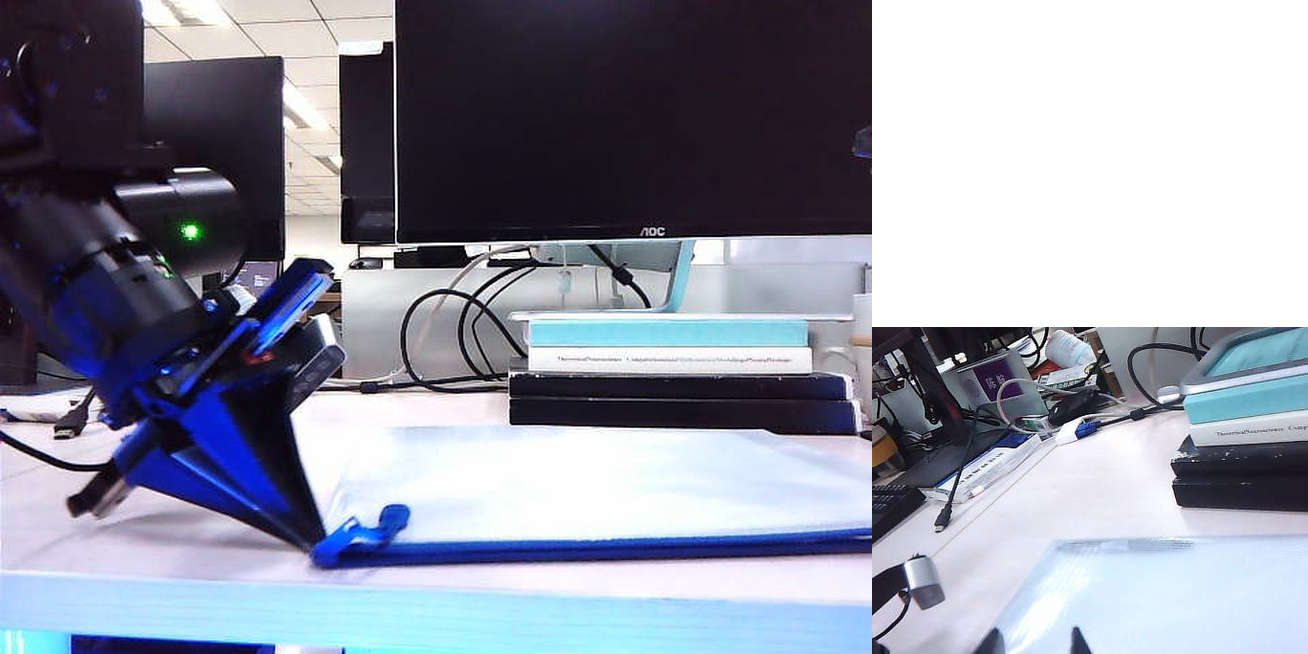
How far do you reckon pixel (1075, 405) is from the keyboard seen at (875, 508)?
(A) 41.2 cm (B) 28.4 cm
(A) 41.2 cm
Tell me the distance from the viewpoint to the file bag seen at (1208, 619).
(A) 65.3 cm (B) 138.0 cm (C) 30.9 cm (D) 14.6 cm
(C) 30.9 cm
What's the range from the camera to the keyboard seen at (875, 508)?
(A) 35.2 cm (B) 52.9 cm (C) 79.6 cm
(C) 79.6 cm
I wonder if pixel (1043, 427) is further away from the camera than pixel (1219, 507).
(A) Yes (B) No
(A) Yes
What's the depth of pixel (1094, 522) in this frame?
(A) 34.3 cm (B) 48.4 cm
(B) 48.4 cm
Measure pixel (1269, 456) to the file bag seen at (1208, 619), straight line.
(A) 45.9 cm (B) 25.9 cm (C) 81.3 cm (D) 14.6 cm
(D) 14.6 cm
